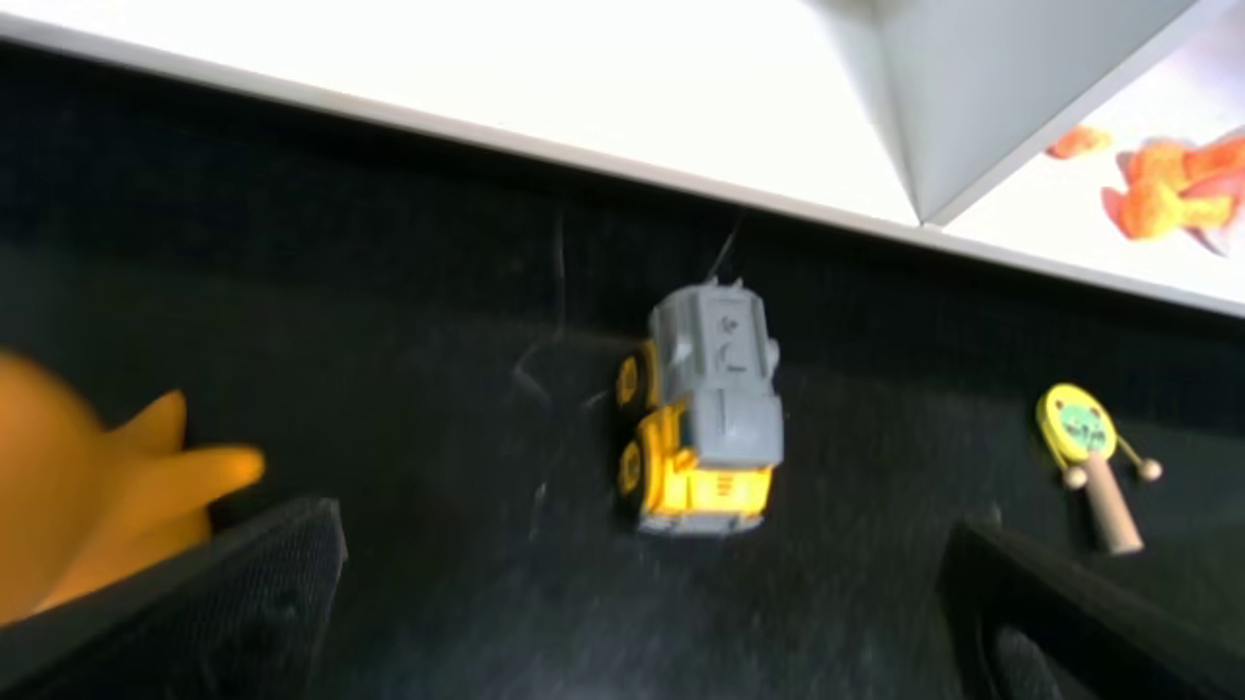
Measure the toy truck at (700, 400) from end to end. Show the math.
True size ≈ 11.0 cm
Edge pixels: (700, 286), (700, 533)
Size in pixels = 533 - 286 = 247 px
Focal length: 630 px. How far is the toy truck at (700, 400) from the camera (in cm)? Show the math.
Depth = focal length * true size / size in pixels = 630 * 11.0 / 247 = 28.1 cm
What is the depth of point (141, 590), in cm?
7.0
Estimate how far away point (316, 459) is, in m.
0.270
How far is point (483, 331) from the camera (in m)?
0.317
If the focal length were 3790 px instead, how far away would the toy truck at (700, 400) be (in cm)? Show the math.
Depth = focal length * true size / size in pixels = 3790 * 11.0 / 247 = 168.8 cm
